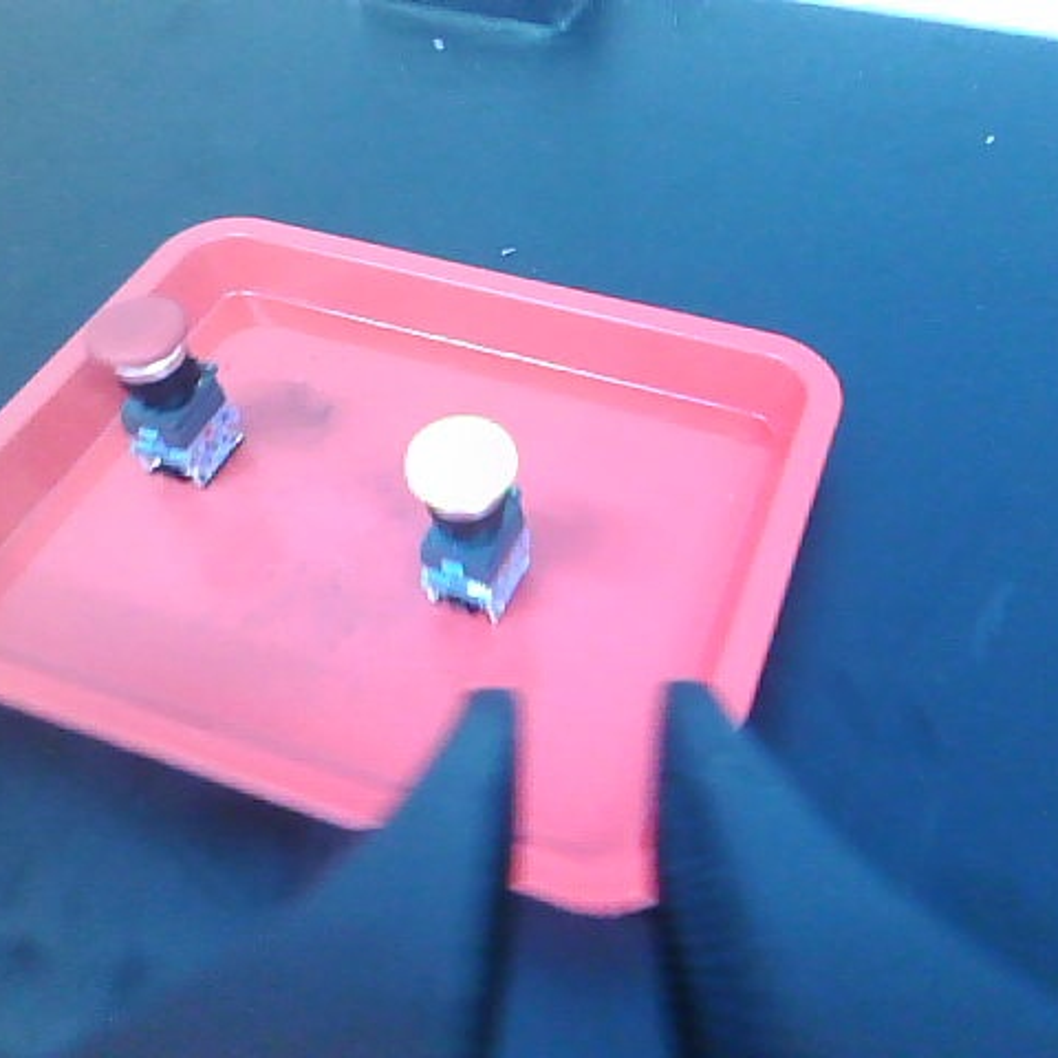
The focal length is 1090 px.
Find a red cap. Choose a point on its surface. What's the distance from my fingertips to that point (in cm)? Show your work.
Where the fingertips would meet: pixel (591, 770), depth ≈ 12.0 cm
Red cap: pixel (135, 336), depth ≈ 41.6 cm
Forward = object depth - fingertip depth = 41.6 - 12.0 = 29.6 cm
Right of the fingertips ≈ -17.3 cm
Down from the fingertips ≈ -9.2 cm
Total distance = √(forward² + right² + down²) = √(29.6² + (-17.3)² + (-9.2)²) = 35.5 cm
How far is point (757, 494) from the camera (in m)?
0.460
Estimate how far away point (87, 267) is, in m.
0.570
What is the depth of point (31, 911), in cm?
35.8
